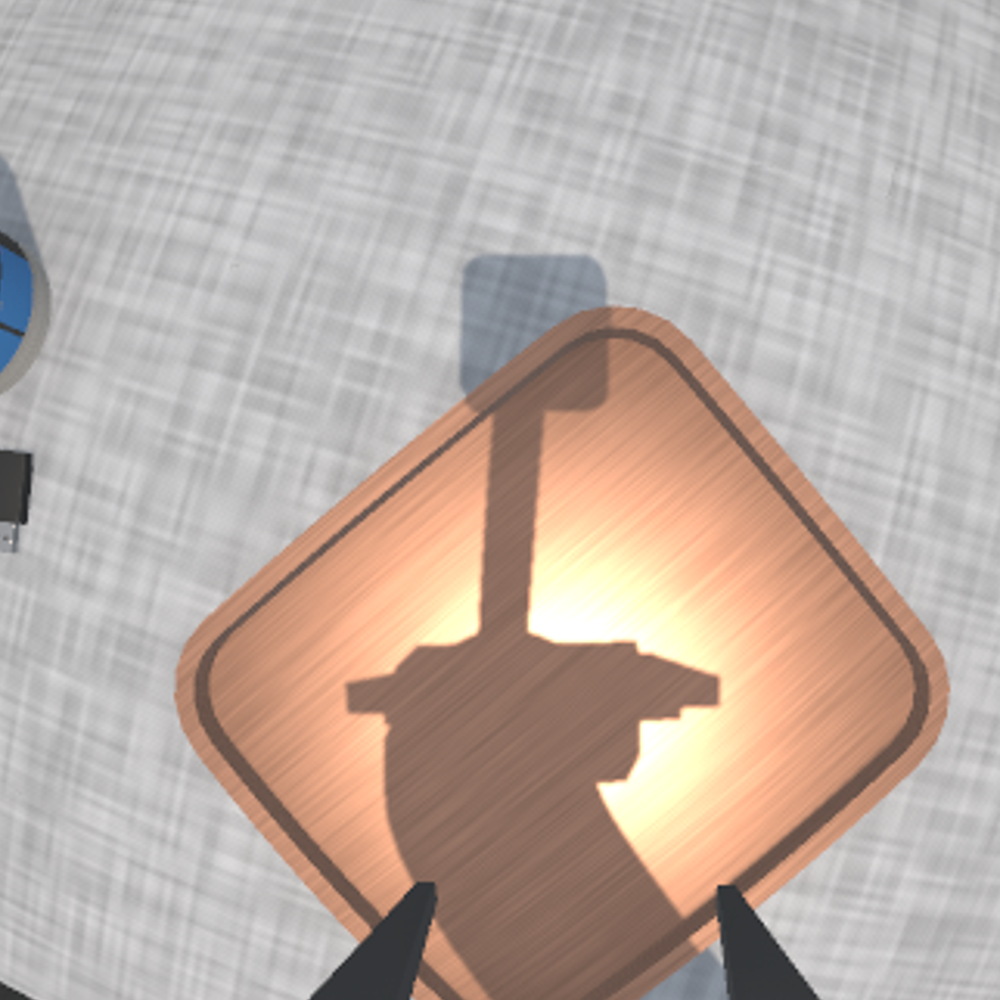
Question: Horizontal and vertical move so the jaws point at the USB stick?
Answer: About 9.1in left and 1.6in up.

Question: If the gripper moves 9in in the direction it points, is it still short of the tray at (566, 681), or not?
Answer: Nope

Question: What planar move lines the claw up with the surface at (163, 222), no forward motion?
Answer: 6.9in left and 5.6in up should do it.

Question: By how much, and which way, is the tray off to the side of the gripper?
Answer: Should be 0.4in left.

Question: Give the distance from the end effector fingertips to the surface at (333, 458).
Answer: It measures 7.9in.

Question: Checking: how far is the USB stick from my camera right now?
Answer: About 11.4in from the camera.

Question: Work out how far the surface at (163, 222) is from the camera's viewpoint.
Answer: It's 12.2in away.

